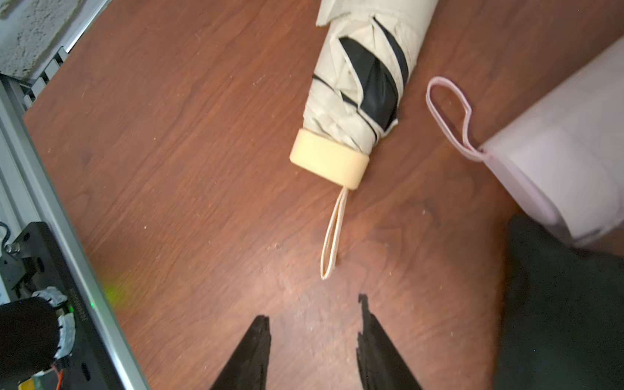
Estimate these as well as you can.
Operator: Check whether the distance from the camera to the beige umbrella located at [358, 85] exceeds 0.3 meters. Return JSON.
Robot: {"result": false}
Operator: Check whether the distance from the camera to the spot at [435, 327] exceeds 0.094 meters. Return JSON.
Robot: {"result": true}
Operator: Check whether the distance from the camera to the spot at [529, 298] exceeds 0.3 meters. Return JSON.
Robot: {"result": false}
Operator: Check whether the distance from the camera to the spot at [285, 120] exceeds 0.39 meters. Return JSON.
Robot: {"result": false}
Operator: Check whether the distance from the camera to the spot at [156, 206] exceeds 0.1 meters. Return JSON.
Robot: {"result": true}
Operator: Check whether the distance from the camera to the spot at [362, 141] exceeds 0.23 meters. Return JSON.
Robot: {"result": false}
